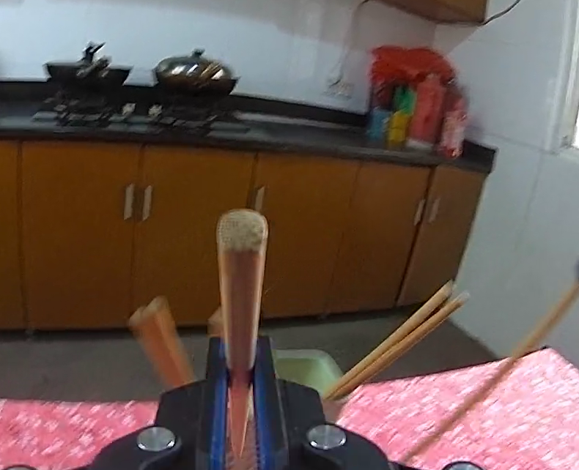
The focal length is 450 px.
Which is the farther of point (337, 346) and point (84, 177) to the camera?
point (337, 346)

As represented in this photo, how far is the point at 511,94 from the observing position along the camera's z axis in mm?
1821

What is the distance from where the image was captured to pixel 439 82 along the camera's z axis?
6.239ft

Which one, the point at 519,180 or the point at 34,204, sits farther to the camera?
the point at 519,180

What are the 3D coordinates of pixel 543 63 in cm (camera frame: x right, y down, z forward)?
(113.1, -74.4, 164.8)

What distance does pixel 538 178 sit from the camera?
5.670 ft

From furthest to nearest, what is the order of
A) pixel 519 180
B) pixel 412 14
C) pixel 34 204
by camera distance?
pixel 412 14 → pixel 519 180 → pixel 34 204

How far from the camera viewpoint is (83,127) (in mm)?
1208

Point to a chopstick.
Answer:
(242,291)

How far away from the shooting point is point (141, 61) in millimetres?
1680

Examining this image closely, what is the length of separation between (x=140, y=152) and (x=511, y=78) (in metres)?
1.646

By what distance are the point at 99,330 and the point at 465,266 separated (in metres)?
1.677

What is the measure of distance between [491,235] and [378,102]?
2.707 ft

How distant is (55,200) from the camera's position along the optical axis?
48.25 inches

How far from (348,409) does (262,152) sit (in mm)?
1071

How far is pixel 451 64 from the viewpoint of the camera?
84.39 inches

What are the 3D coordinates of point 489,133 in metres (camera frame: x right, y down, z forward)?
(0.958, -0.478, 1.961)

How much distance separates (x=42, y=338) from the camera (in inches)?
54.50
